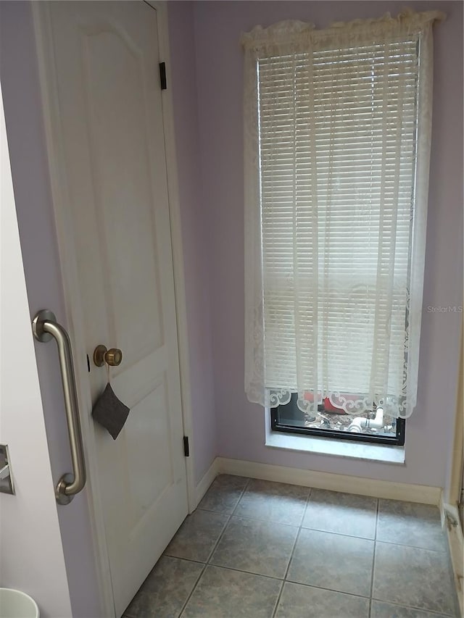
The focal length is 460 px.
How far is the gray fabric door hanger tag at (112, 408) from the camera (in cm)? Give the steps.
Edge pixels: (95, 397), (124, 424)
True size ≈ 12.3 cm
Size in pixels = √((124 − 95)² + (424 − 397)²) = 40 px
Distance from the camera = focal length × true size ÷ size in pixels = 460 × 12.3 ÷ 40 = 141.4 cm
